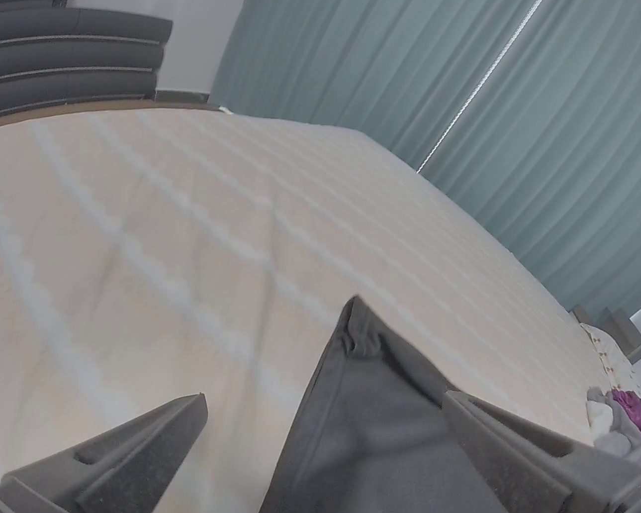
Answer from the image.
real distance pixel 305,278 to pixel 536,196 - 58.1 in
camera-to-pixel 305,278 distance - 9.2 in
pixel 536,196 camera depth - 43.1 in
